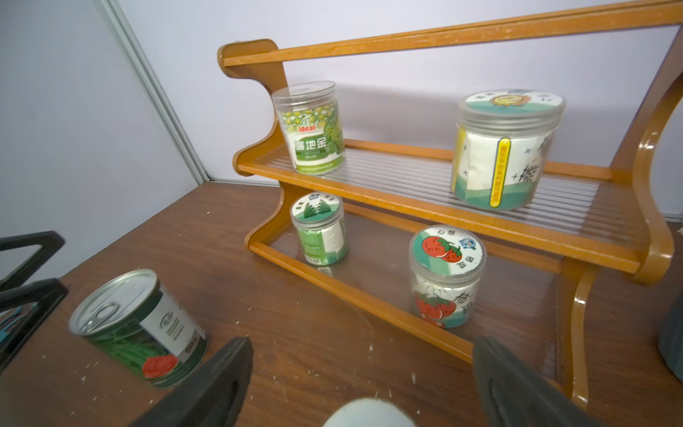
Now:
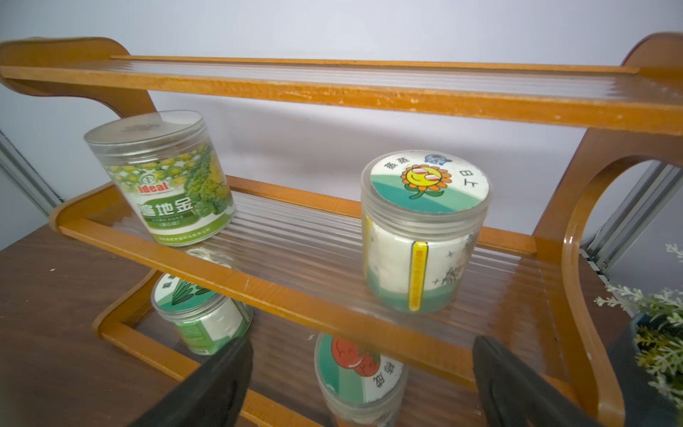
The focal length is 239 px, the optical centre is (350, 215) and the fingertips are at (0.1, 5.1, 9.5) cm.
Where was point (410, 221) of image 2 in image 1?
[498, 120]
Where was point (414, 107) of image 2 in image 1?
[508, 35]
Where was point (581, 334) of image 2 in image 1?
[643, 210]
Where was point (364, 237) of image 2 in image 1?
[456, 150]
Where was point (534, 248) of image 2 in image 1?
[609, 175]
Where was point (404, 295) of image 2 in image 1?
[487, 191]
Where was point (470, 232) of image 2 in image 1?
[545, 132]
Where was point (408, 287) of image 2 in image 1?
[492, 182]
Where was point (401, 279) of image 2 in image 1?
[486, 175]
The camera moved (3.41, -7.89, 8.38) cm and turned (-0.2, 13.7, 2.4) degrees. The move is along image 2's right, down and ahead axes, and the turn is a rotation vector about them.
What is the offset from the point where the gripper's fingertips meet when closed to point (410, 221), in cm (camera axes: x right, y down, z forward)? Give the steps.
Match in image 1: (498, 120)
Lens distortion: small, but non-square pixels can throw off triangulation
Estimated depth ≈ 13.6 cm
Right of the camera = (x − centre x) × depth ÷ focal length = (410 − 350) × 13.6 ÷ 239 = 3.4 cm
Down from the camera = (y − centre y) × depth ÷ focal length = (221 − 215) × 13.6 ÷ 239 = 0.3 cm
Offset = (right, down, depth) − fingertips = (3.4, 0.3, 13.6) − (0.1, 5.1, 9.5) = (3.3, -4.8, 4.1) cm
Between the fingers? no
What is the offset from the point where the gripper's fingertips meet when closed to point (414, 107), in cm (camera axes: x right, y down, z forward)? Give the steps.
Match in image 1: (508, 35)
Lens distortion: small, but non-square pixels can throw off triangulation
Estimated depth ≈ 10.4 cm
Right of the camera ≈ 2.8 cm
Down from the camera ≈ -4.4 cm
Offset = (right, down, depth) − fingertips = (2.8, -4.4, 10.4) − (0.1, 5.1, 9.5) = (2.7, -9.5, 0.9) cm
Between the fingers? no
